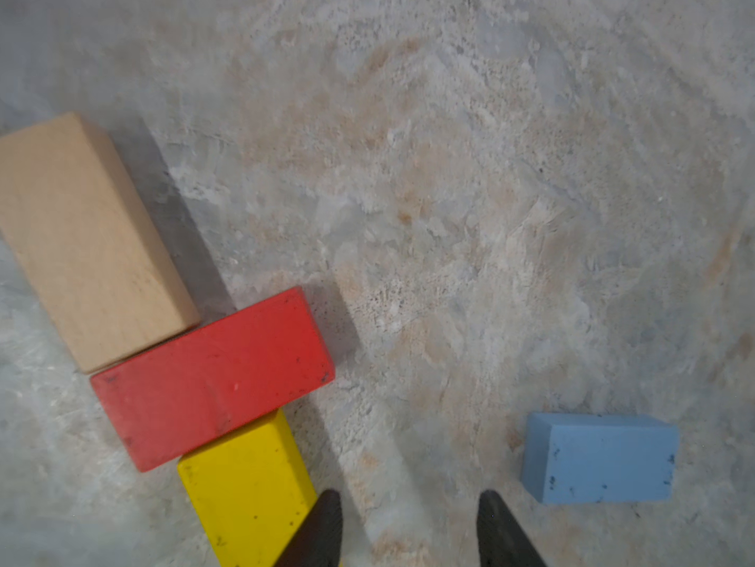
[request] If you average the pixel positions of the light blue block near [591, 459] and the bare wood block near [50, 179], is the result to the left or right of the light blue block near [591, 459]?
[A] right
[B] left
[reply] [B]
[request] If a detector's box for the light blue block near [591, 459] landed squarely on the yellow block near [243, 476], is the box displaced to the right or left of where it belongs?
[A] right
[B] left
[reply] [B]
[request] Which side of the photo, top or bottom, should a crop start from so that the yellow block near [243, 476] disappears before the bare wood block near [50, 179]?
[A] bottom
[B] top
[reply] [A]
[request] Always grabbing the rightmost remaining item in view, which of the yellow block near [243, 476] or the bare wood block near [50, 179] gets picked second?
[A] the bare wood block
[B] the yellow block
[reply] [A]
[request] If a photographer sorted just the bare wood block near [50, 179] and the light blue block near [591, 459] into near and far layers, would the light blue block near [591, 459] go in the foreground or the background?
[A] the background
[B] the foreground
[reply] [A]
